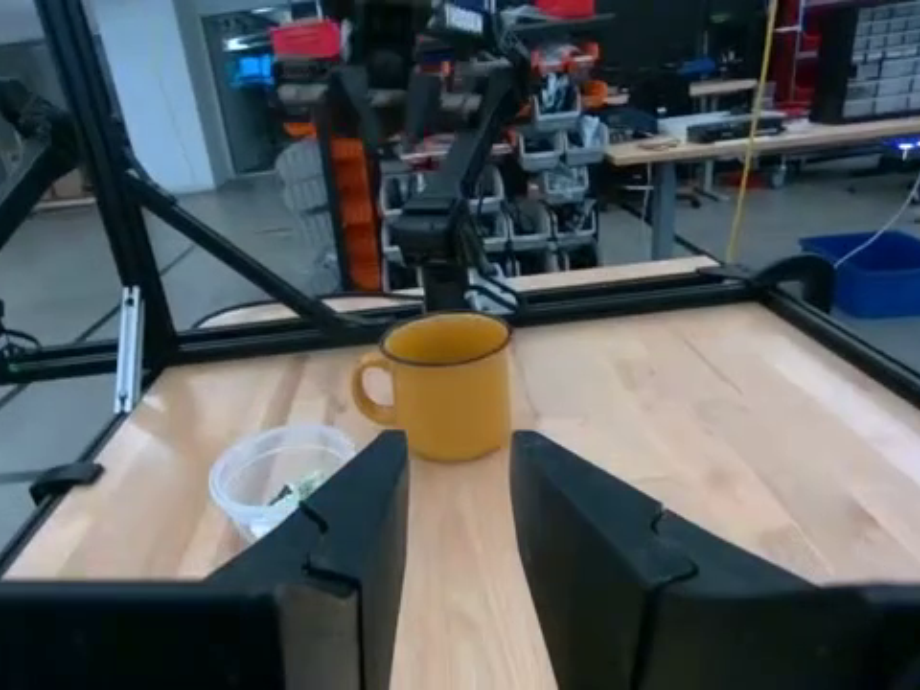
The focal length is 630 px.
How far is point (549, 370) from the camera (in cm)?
63.7
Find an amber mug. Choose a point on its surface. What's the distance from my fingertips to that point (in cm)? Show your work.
Where the fingertips would meet: at (457, 458), depth: about 10.9 cm
Amber mug: at (459, 405), depth: about 48.5 cm
Forward = object depth - fingertip depth = 48.5 - 10.9 = 37.6 cm
Right of the fingertips: about 3.8 cm
Down from the fingertips: about 2.3 cm
Straight-line distance = sqrt(forward^2 + right^2 + down^2) = sqrt(37.6^2 + 3.8^2 + 2.3^2) = 37.9 cm
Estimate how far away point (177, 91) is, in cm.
514.3
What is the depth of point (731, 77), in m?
3.64
